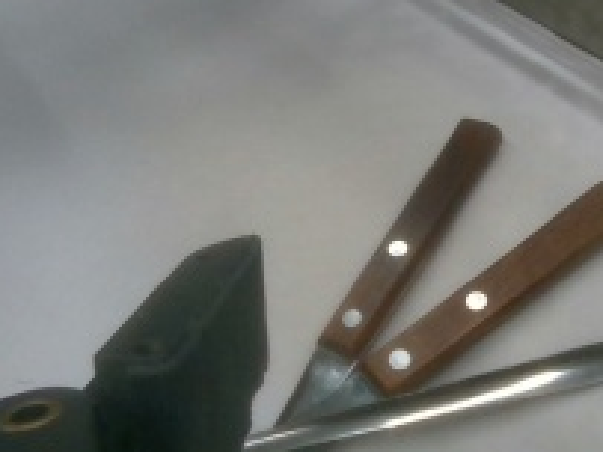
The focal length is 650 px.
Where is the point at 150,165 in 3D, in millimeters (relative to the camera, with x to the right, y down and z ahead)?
(-56, -23, 260)

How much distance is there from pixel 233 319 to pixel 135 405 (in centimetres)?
2.1

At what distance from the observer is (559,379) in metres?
0.163

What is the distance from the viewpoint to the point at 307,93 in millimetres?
266

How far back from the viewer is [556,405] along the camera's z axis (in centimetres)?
16.3

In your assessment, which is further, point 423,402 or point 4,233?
point 4,233

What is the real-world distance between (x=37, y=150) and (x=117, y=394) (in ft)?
0.757

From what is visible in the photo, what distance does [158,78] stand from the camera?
0.293 meters

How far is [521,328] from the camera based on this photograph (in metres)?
0.179

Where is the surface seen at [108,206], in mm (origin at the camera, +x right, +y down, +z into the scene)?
(-69, -7, 250)

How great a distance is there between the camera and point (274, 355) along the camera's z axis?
194 mm

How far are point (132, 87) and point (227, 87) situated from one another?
44 mm

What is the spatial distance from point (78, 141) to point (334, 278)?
0.132 meters

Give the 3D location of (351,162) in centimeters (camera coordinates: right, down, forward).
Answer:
(1.9, -2.3, 23.6)

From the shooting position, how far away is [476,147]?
0.213 metres

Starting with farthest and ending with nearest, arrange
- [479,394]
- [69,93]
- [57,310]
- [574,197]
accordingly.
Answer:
[69,93] → [57,310] → [574,197] → [479,394]

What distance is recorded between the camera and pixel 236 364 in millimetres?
91

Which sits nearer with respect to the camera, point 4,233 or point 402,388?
point 402,388

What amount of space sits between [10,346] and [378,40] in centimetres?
18.1

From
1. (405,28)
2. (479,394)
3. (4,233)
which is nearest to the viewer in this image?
(479,394)

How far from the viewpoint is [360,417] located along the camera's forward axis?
0.166 metres

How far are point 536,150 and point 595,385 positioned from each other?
9.0 cm

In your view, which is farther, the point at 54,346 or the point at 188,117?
the point at 188,117
